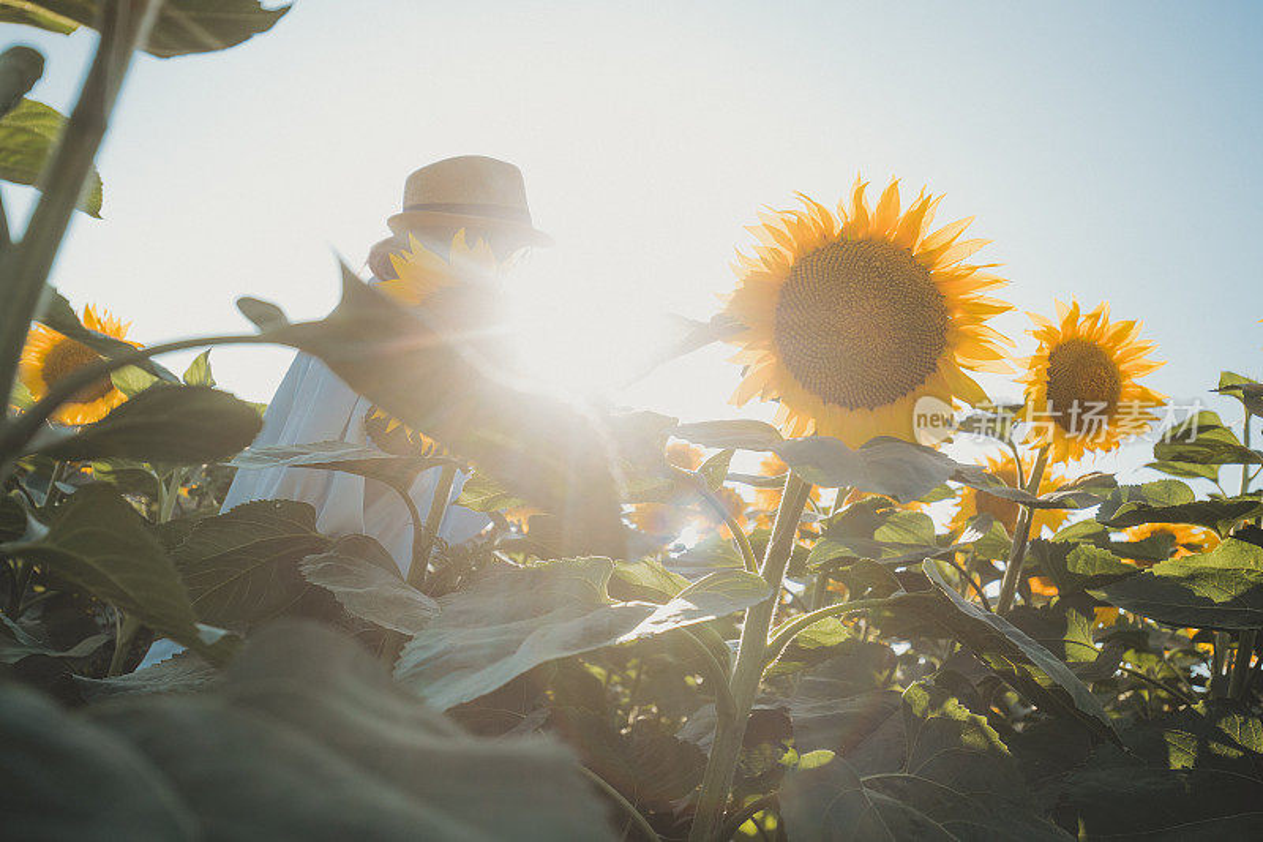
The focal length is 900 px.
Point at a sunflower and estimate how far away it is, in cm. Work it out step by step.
Pixel: (861, 316)
Edge pixels: (734, 338), (1006, 304)
Size in the image = √((1006 - 734)² + (338 - 304)²) = 274 px
Actual size ≈ 22.4 cm
Distance = focal length · actual size / size in the image = 900 · 22.4 / 274 = 73.6 cm
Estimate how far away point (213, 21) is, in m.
0.393
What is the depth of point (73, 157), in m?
0.340
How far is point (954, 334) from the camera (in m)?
0.740
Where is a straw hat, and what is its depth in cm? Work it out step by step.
Pixel: (468, 198)
Edge pixels: (404, 193), (529, 209)
Size in the image = √((529 - 404)² + (209 - 193)²) = 126 px
Actual size ≈ 22.4 cm
Distance = focal length · actual size / size in the image = 900 · 22.4 / 126 = 160.0 cm
